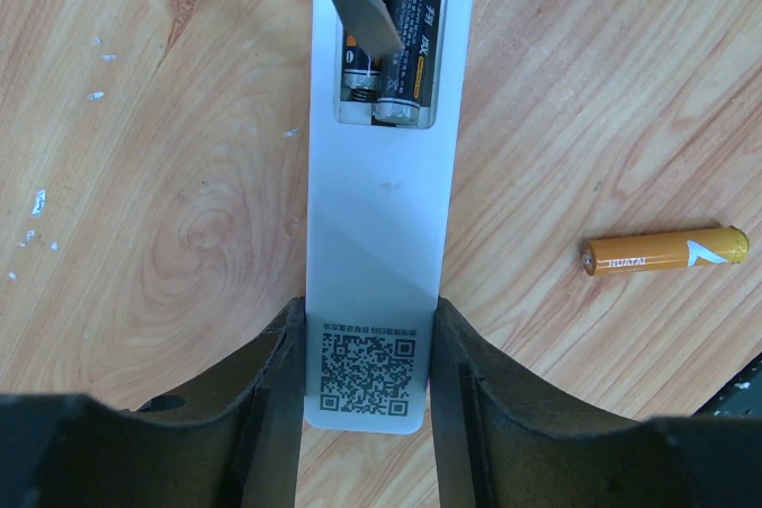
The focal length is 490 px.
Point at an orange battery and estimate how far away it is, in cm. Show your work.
Pixel: (711, 246)
Edges: (582, 258), (748, 243)
Apparent size = sqrt((748 - 582)**2 + (258 - 243)**2) = 167 px
True size ~ 4.5 cm
Depth = focal length * true size / apparent size = 490 * 4.5 / 167 = 13.2 cm
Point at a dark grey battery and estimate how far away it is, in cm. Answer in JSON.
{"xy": [413, 0], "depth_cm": 10.5}
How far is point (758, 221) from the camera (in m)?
0.141
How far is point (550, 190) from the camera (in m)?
0.140
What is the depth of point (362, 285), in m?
0.127
